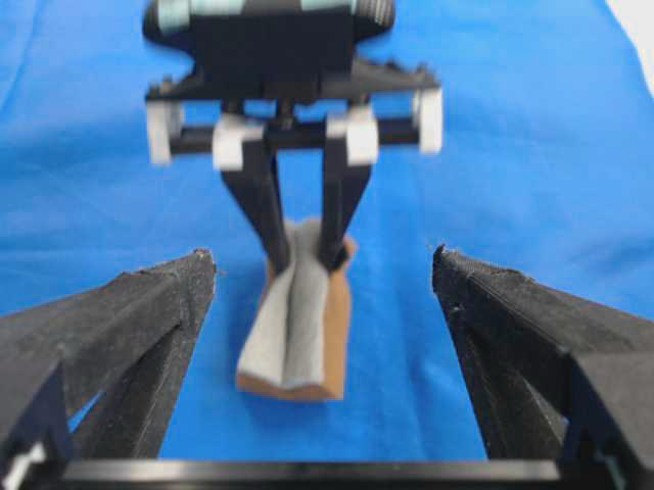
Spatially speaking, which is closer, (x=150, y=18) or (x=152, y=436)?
(x=152, y=436)

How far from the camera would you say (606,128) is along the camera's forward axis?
1.554ft

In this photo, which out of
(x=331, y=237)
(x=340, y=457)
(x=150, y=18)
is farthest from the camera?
(x=340, y=457)

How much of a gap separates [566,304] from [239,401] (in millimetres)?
266

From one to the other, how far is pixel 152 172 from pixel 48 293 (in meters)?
0.106

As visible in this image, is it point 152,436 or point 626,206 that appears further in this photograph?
point 626,206

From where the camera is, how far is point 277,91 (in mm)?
254

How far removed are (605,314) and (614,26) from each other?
518mm

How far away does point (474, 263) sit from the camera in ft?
0.479

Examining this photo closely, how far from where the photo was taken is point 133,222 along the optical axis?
1.370ft

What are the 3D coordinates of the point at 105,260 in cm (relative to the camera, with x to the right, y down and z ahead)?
(-12.9, 1.2, 40.1)

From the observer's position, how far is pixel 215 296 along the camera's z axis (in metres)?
0.391

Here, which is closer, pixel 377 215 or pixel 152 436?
pixel 152 436

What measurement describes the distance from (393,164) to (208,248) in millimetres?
139

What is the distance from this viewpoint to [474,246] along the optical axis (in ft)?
1.355

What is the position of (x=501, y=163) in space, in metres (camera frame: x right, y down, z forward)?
(0.129, -0.053, 0.451)

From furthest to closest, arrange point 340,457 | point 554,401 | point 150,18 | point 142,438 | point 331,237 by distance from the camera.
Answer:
point 340,457
point 331,237
point 150,18
point 142,438
point 554,401

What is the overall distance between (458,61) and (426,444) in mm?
302

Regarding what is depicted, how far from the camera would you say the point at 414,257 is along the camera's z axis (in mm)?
407

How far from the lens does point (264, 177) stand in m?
0.273

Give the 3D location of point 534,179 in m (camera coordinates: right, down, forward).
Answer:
(0.150, -0.042, 0.444)

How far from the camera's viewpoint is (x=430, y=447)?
34.2 centimetres

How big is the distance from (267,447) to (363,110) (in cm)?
18.4
